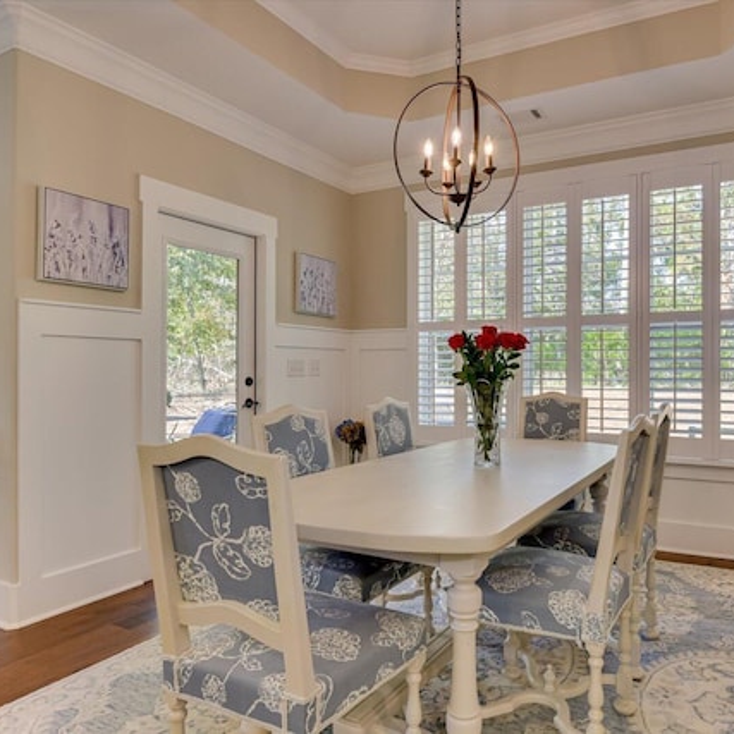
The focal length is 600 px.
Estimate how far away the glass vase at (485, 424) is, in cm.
233.4
